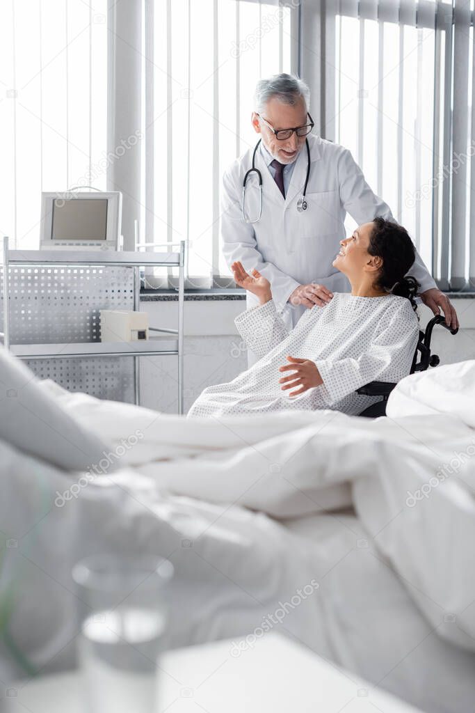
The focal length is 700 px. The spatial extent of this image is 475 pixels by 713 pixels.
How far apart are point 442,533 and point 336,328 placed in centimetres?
142

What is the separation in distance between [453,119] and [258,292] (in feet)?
6.51

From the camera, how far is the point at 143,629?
0.40 metres

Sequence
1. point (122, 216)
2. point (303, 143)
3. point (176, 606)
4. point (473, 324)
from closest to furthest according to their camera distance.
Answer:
point (176, 606) → point (303, 143) → point (122, 216) → point (473, 324)

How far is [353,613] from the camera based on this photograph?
66cm

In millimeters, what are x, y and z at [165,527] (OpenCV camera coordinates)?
(-65, 156, 641)

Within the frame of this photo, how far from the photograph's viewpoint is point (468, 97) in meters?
3.55

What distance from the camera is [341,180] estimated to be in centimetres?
242

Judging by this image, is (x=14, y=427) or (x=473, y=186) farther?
(x=473, y=186)

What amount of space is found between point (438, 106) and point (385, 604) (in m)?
3.30

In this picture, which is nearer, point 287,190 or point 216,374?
point 287,190

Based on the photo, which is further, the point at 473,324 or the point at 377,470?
the point at 473,324

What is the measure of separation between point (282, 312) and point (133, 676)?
1990mm

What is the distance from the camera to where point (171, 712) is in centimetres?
51

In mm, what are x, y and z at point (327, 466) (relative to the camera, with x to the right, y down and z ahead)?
(95, 116, 741)

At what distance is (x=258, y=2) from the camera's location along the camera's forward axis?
10.2ft

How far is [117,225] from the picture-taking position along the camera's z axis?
2.59m

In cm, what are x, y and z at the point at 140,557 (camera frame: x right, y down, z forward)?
(-9, 18, 62)

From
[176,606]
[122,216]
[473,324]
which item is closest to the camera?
[176,606]

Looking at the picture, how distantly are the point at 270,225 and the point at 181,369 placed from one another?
0.62 meters

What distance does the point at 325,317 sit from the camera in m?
2.13

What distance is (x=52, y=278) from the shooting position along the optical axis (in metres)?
2.74

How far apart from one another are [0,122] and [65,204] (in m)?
0.50
